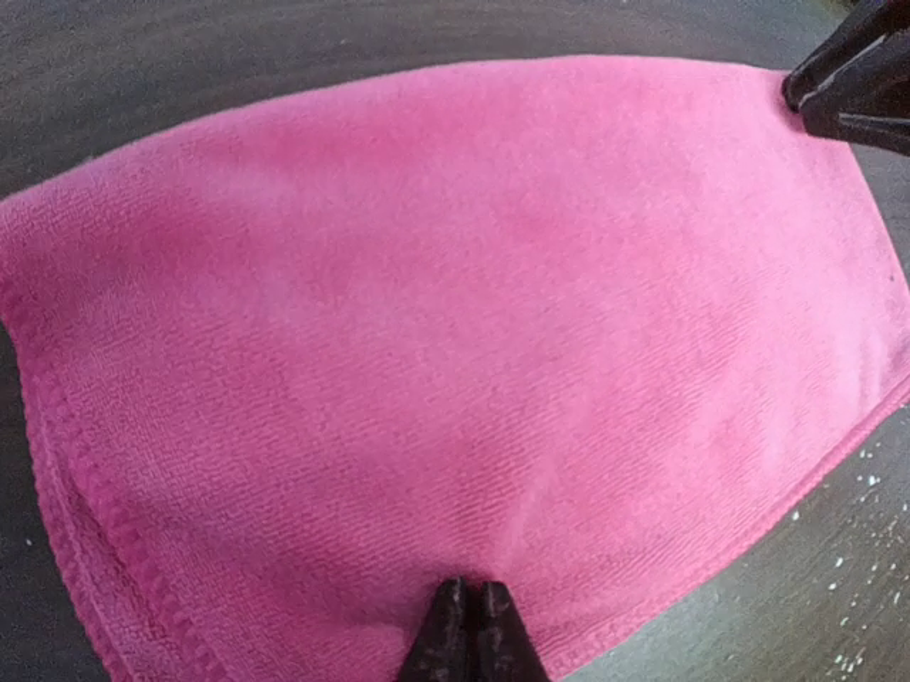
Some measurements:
For a student exercise: find the displacement, in the gripper frame, from the fingertips to the pink towel seen at <535, 326>.
A. right 0.013 m; down 0.050 m; forward 0.032 m B. right 0.013 m; up 0.050 m; forward 0.032 m
B
